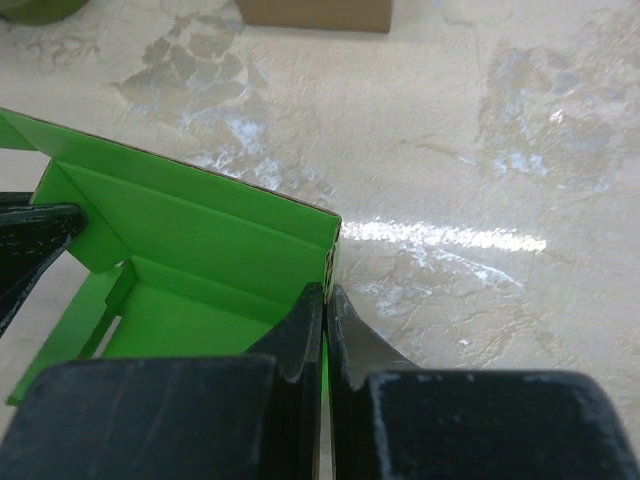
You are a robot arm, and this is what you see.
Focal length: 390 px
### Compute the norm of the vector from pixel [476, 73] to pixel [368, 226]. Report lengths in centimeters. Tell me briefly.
As the crow flies, pixel [476, 73] to pixel [368, 226] is 11.0cm.

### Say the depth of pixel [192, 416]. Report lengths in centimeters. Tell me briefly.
From where the picture was taken, pixel [192, 416] is about 3.1cm away.

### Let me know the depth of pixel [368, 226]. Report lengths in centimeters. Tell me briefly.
The range from the camera to pixel [368, 226] is 22.5cm.

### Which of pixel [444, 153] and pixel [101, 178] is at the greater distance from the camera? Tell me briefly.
Comparing pixel [444, 153] with pixel [101, 178], the object at greater depth is pixel [444, 153].

